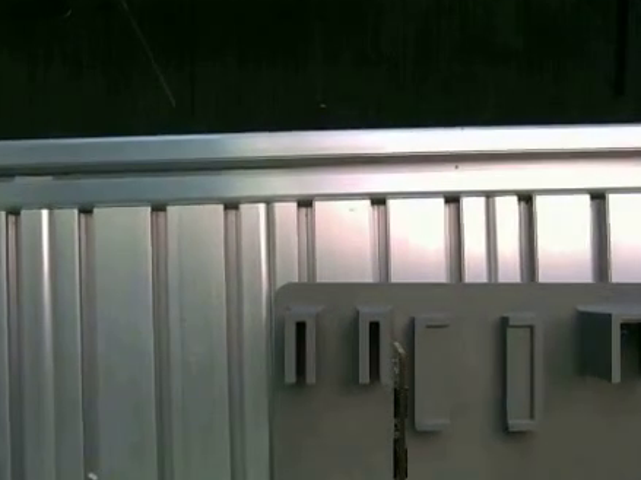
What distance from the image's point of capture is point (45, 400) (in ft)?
1.027

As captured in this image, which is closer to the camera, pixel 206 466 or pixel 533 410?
pixel 533 410

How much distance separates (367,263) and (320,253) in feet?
0.084

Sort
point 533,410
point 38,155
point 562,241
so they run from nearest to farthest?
point 533,410 → point 562,241 → point 38,155

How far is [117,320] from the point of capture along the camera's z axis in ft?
1.035

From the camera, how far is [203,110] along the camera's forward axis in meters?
1.155

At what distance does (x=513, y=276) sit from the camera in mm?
304

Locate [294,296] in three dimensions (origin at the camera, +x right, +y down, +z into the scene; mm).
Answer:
(-13, 30, 307)

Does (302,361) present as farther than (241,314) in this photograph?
No

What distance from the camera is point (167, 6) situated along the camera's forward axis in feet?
3.882

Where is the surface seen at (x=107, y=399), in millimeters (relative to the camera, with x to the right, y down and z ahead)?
(-114, 85, 311)

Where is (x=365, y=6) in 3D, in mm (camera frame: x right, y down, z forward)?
(90, -453, 1160)

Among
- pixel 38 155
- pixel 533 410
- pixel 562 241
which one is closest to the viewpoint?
pixel 533 410

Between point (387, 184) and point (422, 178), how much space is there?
0.063ft

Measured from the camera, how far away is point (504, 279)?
0.304 m

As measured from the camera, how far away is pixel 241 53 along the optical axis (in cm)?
116.3

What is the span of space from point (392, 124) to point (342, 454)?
0.906 meters

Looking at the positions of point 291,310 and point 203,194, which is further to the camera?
point 203,194

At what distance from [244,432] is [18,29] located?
3.822ft

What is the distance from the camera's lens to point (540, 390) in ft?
0.917

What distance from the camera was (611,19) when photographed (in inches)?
44.63

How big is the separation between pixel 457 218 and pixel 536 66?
94.4 centimetres

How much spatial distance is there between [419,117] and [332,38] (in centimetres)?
22.9
